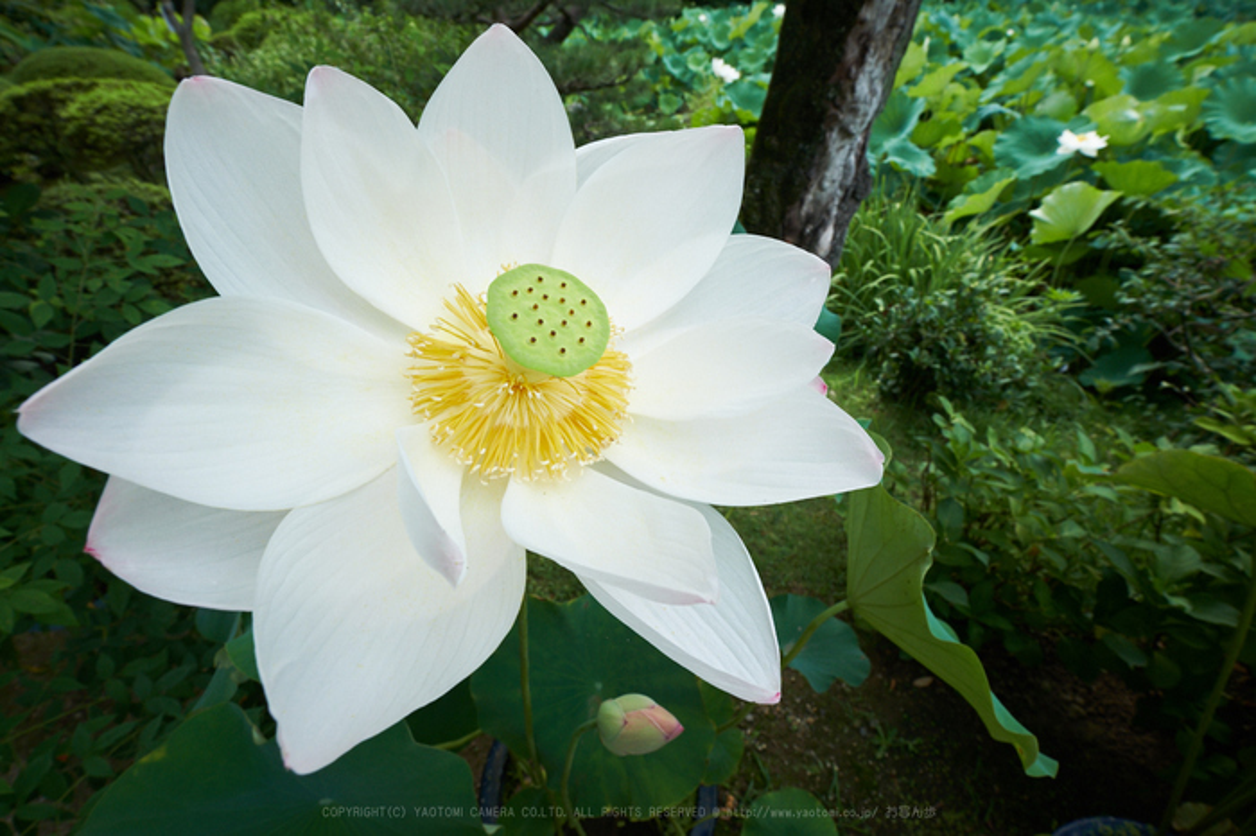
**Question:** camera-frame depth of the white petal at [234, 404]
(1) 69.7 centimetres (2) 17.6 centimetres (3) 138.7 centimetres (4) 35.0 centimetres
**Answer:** (2)

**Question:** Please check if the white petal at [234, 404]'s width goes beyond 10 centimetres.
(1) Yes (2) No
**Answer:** (2)

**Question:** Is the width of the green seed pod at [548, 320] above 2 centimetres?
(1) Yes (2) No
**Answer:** (1)

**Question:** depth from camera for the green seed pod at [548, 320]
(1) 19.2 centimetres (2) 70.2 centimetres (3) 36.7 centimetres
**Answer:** (1)

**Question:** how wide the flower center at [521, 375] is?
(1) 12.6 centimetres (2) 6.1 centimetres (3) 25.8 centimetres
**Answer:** (2)

